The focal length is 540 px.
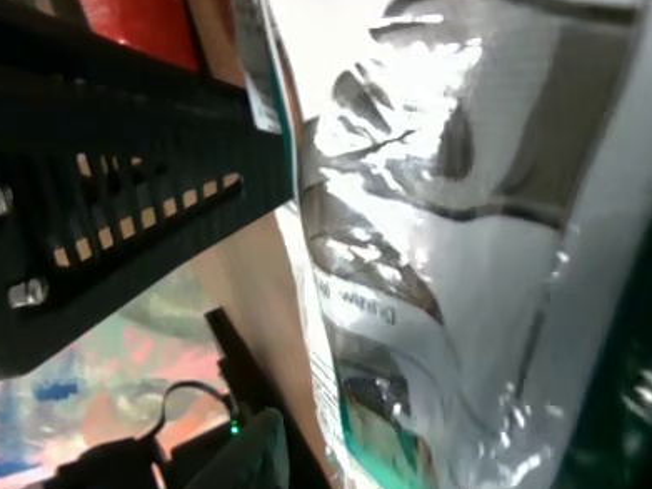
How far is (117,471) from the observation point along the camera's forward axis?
0.414m

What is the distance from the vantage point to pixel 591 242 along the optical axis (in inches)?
2.32

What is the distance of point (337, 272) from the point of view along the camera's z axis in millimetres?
112

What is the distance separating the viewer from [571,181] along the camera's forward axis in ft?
0.192

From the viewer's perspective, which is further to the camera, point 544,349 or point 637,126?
point 544,349

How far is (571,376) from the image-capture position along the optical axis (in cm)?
6.8

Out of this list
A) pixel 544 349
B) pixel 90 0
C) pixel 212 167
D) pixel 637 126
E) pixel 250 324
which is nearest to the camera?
pixel 637 126

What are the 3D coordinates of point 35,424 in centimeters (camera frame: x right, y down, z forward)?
(-49.7, 31.2, 98.7)

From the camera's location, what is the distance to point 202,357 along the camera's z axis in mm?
1043

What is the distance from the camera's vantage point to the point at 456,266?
8.1 cm

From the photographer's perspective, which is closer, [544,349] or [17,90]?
[544,349]

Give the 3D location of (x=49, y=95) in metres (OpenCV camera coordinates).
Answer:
(-0.048, -0.026, 0.100)

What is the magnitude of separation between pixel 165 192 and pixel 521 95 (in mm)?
79

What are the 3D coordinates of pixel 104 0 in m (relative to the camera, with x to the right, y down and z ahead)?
(-0.080, -0.089, 0.208)

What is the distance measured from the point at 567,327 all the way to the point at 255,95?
9.5 cm

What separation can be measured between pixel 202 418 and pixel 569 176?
0.462m

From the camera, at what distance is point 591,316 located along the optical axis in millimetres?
63

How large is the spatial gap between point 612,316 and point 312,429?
288 mm

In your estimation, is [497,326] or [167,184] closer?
[497,326]

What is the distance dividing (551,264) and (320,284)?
2.48 inches

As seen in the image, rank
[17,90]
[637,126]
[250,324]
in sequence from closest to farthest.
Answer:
1. [637,126]
2. [17,90]
3. [250,324]

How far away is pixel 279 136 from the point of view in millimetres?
126

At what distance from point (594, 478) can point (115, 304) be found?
0.098 metres
